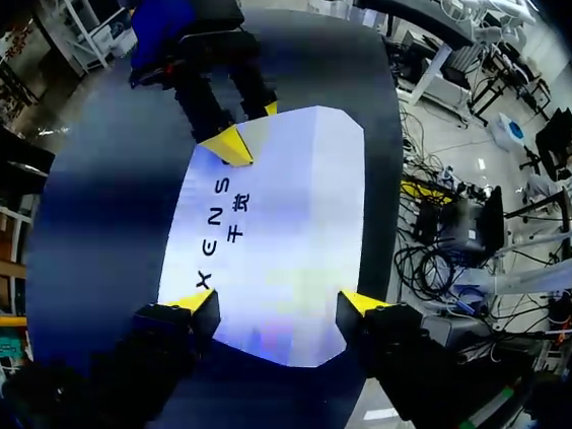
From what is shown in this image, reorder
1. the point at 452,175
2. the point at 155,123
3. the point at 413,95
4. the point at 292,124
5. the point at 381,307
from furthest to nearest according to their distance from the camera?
the point at 413,95
the point at 452,175
the point at 155,123
the point at 292,124
the point at 381,307

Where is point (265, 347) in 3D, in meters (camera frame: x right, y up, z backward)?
(-0.013, -0.088, -0.122)

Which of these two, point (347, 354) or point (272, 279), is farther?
point (347, 354)

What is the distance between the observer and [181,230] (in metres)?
0.18

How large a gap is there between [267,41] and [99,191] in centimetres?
41.1

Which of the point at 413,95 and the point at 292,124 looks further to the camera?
the point at 413,95

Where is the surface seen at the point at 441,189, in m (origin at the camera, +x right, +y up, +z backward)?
(0.945, 0.153, -1.045)

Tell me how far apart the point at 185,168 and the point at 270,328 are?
21.5cm

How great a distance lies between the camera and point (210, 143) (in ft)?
0.47

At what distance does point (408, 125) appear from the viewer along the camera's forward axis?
1.20 m

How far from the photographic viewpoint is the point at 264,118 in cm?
17.4

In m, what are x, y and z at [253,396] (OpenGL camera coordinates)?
(-0.036, -0.210, -0.179)

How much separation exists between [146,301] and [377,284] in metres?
0.28

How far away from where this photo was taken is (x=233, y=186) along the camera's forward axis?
16.9 cm

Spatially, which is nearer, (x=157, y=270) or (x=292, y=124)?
(x=292, y=124)

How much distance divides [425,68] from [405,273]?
1384 millimetres

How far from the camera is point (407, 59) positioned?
1.22 m

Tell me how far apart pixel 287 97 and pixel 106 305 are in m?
0.40

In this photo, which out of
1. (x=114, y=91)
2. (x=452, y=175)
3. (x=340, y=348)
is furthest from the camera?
(x=452, y=175)

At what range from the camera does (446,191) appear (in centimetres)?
103.7

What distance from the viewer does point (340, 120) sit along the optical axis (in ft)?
0.50

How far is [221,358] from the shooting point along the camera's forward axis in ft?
0.63
